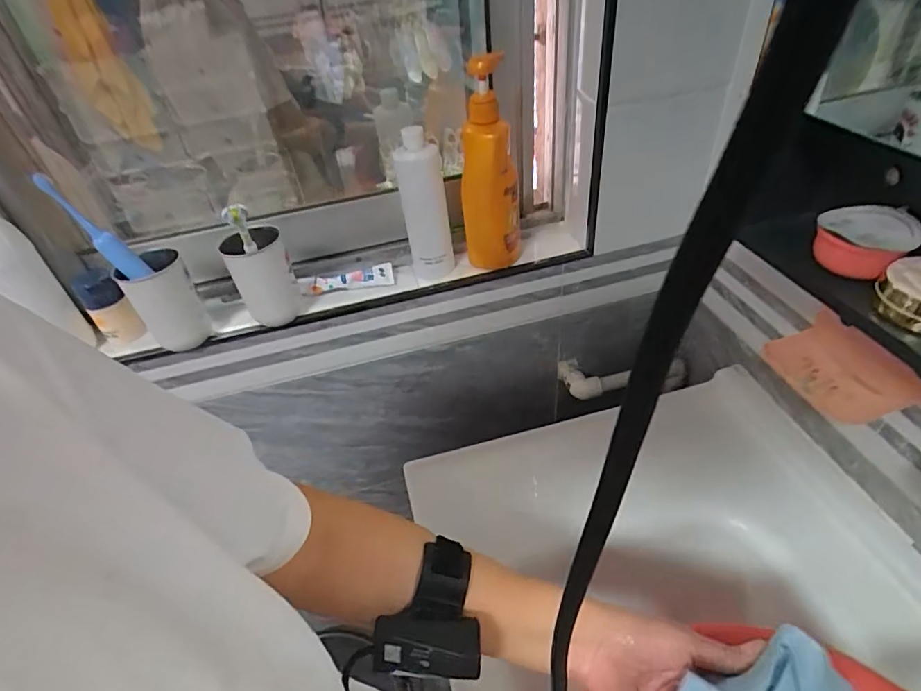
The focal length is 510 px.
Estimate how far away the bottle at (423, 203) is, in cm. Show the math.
Opposite edges: (410, 126), (439, 278)
Real size ~ 21.5 cm
Apparent size = sqrt((439 - 410)**2 + (278 - 126)**2) = 155 px
Distance from the camera = focal length * real size / apparent size = 510 * 21.5 / 155 = 70.7 cm
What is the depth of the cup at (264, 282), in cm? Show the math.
Opposite edges: (249, 228), (287, 324)
Real size ~ 13.2 cm
Apparent size = sqrt((287 - 249)**2 + (324 - 228)**2) = 103 px
Distance from the camera = focal length * real size / apparent size = 510 * 13.2 / 103 = 65.4 cm
